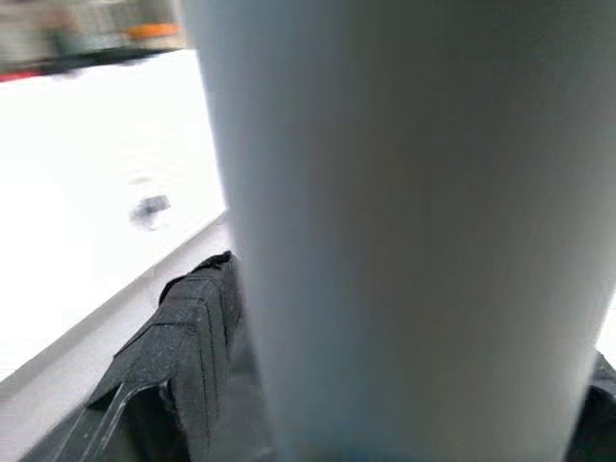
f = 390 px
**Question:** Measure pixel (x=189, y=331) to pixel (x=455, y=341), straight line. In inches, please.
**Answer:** ~2 in

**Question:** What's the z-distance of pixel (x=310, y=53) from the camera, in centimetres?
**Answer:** Pixel (x=310, y=53) sits about 4 cm away.

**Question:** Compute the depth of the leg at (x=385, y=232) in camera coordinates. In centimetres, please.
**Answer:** 5 cm.

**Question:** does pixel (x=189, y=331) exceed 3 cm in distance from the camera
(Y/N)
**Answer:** Y

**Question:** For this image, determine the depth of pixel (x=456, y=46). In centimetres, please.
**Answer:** Close to 4 cm.

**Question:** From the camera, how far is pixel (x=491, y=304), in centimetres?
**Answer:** 5 cm or so.

